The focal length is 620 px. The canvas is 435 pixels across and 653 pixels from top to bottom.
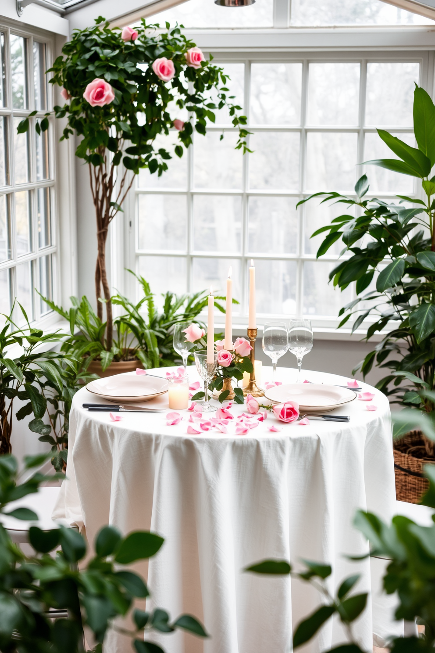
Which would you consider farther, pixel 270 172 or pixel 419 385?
pixel 270 172

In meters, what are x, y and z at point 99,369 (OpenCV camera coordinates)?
(-0.60, 0.22, 3.18)

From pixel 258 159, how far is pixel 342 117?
1.67 feet

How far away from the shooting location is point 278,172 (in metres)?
3.57

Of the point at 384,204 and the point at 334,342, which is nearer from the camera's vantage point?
the point at 384,204

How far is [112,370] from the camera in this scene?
10.2ft

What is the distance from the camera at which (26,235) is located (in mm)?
3145

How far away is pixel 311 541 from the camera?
168cm

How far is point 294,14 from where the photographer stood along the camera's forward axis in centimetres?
334

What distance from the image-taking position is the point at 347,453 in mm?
1699

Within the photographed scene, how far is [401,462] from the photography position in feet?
8.82

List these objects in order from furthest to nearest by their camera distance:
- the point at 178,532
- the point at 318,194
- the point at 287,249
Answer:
the point at 287,249 > the point at 318,194 > the point at 178,532

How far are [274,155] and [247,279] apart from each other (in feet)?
2.36

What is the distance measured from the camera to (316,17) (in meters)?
3.33

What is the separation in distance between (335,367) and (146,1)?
7.26 ft

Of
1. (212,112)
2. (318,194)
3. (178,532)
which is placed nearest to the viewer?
(178,532)

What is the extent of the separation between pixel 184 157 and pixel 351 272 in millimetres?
1469

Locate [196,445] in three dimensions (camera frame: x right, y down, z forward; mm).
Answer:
(-53, 301, 1587)

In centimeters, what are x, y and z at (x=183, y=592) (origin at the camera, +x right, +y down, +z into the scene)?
(-9, 71, 168)

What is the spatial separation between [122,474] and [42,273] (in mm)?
1951

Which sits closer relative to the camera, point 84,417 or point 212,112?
point 84,417

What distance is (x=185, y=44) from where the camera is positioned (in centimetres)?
292

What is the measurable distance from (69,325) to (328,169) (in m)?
1.67
